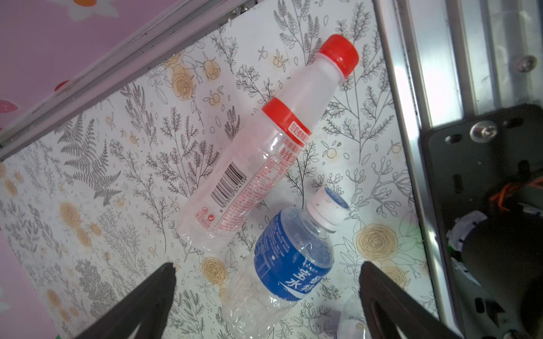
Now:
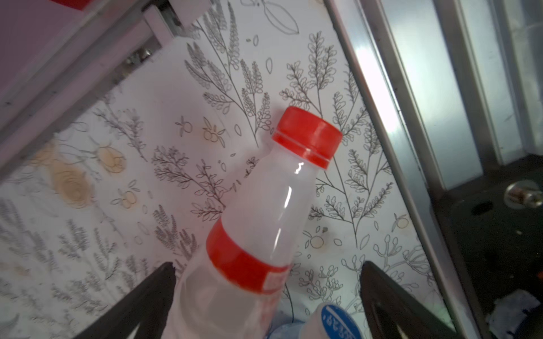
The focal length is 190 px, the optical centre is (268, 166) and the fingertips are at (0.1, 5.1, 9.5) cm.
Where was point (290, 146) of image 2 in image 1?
[328, 54]
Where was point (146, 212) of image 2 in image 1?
[223, 110]
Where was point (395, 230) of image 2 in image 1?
[389, 154]
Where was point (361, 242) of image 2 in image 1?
[363, 159]
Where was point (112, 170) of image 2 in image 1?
[210, 77]
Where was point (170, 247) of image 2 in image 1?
[231, 139]
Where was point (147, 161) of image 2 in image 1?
[233, 74]
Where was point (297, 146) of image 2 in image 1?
[333, 55]
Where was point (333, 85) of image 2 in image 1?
[364, 38]
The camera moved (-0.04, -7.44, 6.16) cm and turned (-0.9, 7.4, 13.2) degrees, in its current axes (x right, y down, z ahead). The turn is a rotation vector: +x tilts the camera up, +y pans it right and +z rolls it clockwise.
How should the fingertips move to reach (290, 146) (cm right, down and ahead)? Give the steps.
Same point in image 1: (328, 54)
Lens distortion: small, but non-square pixels can throw off triangulation
Depth ≈ 9.4 cm
Right of the camera = (x - centre x) × depth / focal length = (290 - 268) × 9.4 / 190 = 1.1 cm
Down from the camera = (y - centre y) × depth / focal length = (146 - 166) × 9.4 / 190 = -1.0 cm
Offset = (right, down, depth) - fingertips = (1.1, -1.0, 9.4) - (0.1, 5.1, 9.5) = (1.0, -6.1, -0.1) cm
Between the fingers? no
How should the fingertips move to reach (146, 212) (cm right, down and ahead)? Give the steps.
Same point in image 1: (223, 110)
Lens distortion: small, but non-square pixels can throw off triangulation
Depth ≈ 13.4 cm
Right of the camera ≈ -8.6 cm
Down from the camera ≈ 3.0 cm
Offset = (right, down, depth) - fingertips = (-8.6, 3.0, 13.4) - (0.1, 5.1, 9.5) = (-8.7, -2.1, 3.9) cm
Between the fingers? no
